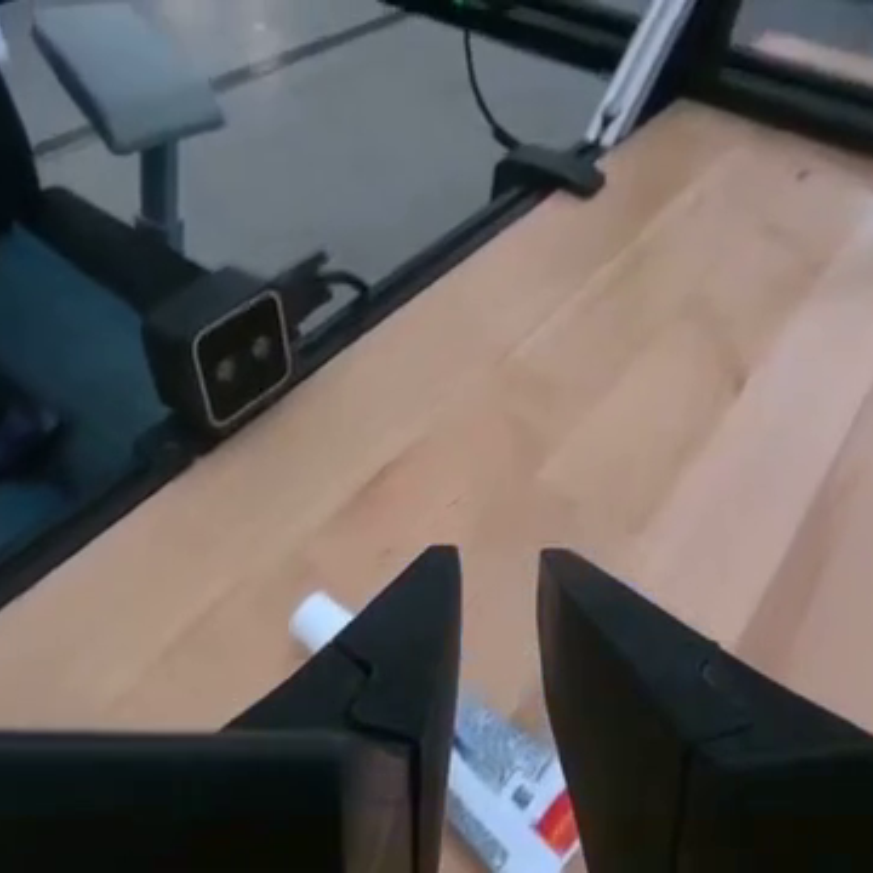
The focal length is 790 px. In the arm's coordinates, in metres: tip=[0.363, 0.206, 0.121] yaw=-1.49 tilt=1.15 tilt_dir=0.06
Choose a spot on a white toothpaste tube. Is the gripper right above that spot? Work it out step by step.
White toothpaste tube: at (510, 808)
Where the gripper would land: below the image
Error right in the image ≈ 0.015 m
Error up in the image ≈ 0.014 m
Image right, in the arm's axes = (cos(yaw), sin(yaw)) = (cos(-1.49), sin(-1.49)) = (0.081, -0.997)
Image up, in the arm's axes = (-sin(yaw), cos(yaw)) = (0.997, 0.081)
Move = error right × image right + error up × image up = 0.015 × (0.081, -0.997) + 0.014 × (0.997, 0.081) = (0.015, -0.014) m
New position = tip + move = (0.363, 0.206) + (0.015, -0.014) = (0.378, 0.192) m
Length of the move = √(0.015² + (-0.014)²) = 0.021 m
Lined up (within 0.02 m)? 0.021 ≥ 0.02, so no
